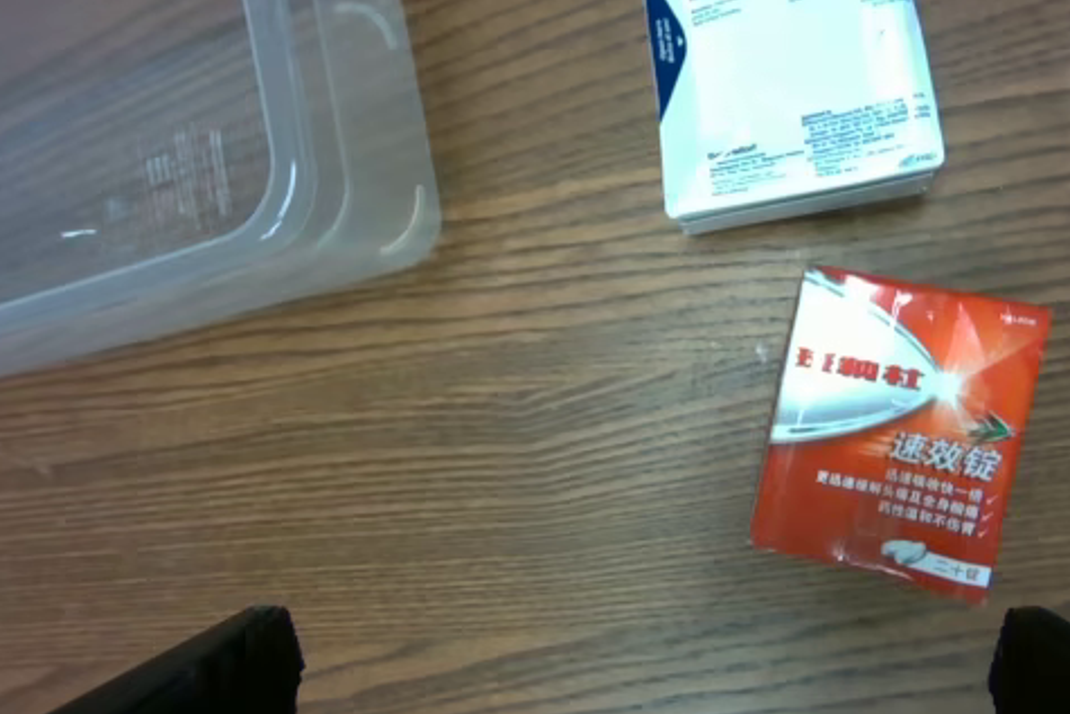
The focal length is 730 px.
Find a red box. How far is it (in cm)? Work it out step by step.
Position in the image: (915, 359)
Endpoints: (867, 569), (929, 290)
Size in pixels = sqrt((929 - 867)**2 + (569 - 290)**2) = 286 px
Physical size ~ 8.3 cm
Distance = focal length * physical size / size in pixels = 730 * 8.3 / 286 = 21.2 cm
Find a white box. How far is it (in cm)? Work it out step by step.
Position in the image: (789, 57)
Endpoints: (660, 106), (929, 81)
Size in pixels = sqrt((929 - 660)**2 + (106 - 81)**2) = 270 px
Physical size ~ 7.6 cm
Distance = focal length * physical size / size in pixels = 730 * 7.6 / 270 = 20.5 cm
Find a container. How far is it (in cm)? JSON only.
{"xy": [179, 156], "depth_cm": 30.5}
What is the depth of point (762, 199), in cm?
21.3
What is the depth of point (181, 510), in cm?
31.0
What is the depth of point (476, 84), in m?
0.273
